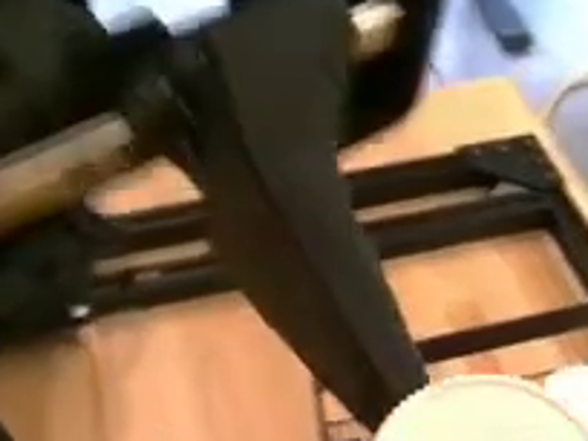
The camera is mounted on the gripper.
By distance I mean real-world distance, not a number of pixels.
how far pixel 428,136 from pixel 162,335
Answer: Straight line: 25.9cm.
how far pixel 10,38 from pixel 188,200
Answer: Straight line: 49.2cm.
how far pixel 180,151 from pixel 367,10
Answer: Straight line: 4.7cm.
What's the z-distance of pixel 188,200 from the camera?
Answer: Pixel 188,200 sits about 65.2cm away.
